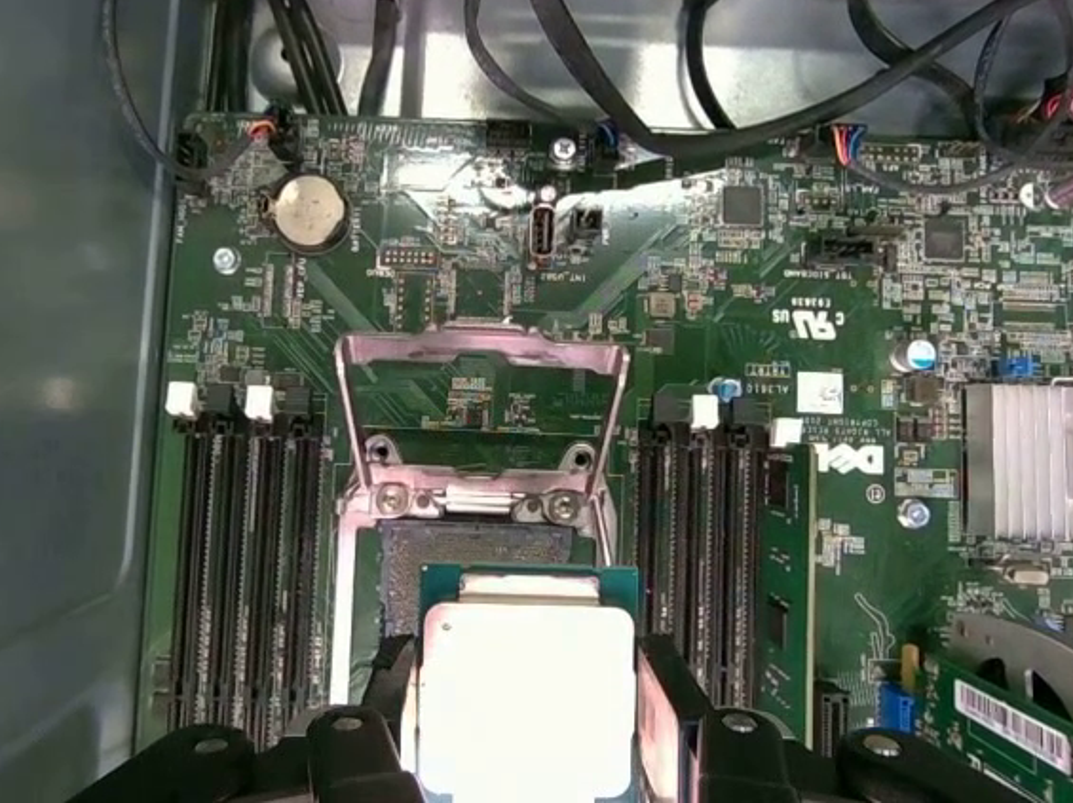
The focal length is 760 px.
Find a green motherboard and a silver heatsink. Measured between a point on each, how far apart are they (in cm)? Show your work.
Green motherboard: at (775, 285), depth ≈ 21.3 cm
Silver heatsink: at (1028, 431), depth ≈ 19.9 cm
Difference across the image ≈ 7.5 cm
Depth difference = 21.3 - 19.9 = 1.4 cm
Total distance = sqrt(difference across the image^2 + depth difference^2) = sqrt(7.5^2 + 1.4^2) = 7.6 cm
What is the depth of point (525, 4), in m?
0.234
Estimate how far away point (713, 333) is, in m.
0.212
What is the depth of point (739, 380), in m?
0.211
